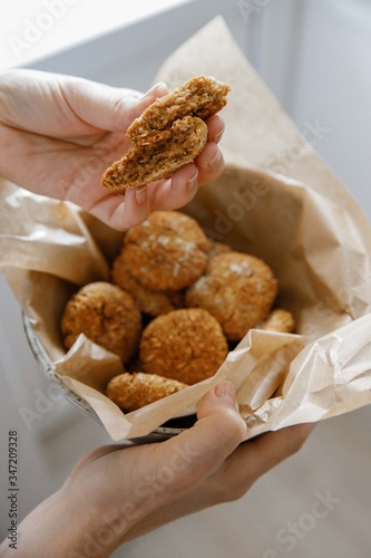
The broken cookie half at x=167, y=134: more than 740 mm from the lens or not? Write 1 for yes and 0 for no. 0
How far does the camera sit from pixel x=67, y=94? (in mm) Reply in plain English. Seen from the camera, pixel x=67, y=94 lies at a depth of 554 mm.
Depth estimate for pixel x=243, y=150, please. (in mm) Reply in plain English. Pixel x=243, y=150 lies at roughly 636 mm from the camera.
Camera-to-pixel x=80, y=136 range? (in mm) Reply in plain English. The depth of pixel x=80, y=136 is 590 mm.
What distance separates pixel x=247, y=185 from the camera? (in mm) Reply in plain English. The picture puts pixel x=247, y=185 at a depth of 617 mm.
